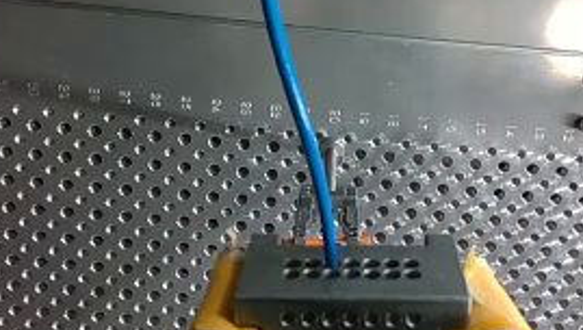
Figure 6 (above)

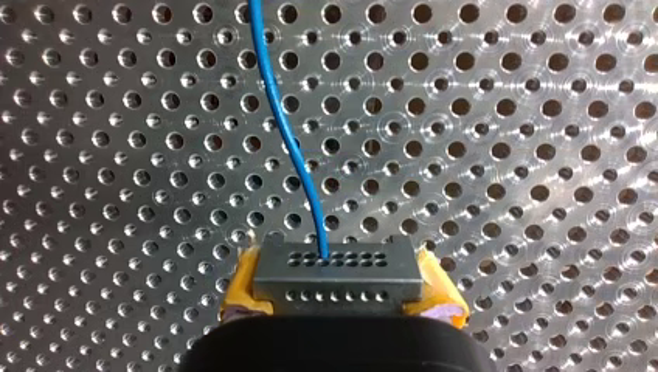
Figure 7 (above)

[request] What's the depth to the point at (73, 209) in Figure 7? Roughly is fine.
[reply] approx. 26 centimetres
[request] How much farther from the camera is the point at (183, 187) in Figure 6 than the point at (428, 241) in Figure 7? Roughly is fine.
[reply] 22 centimetres
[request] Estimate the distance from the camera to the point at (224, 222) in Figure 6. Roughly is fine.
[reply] approx. 47 centimetres
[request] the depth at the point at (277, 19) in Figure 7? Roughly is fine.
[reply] approx. 22 centimetres
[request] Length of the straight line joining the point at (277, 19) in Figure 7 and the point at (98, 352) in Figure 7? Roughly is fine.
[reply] approx. 22 centimetres
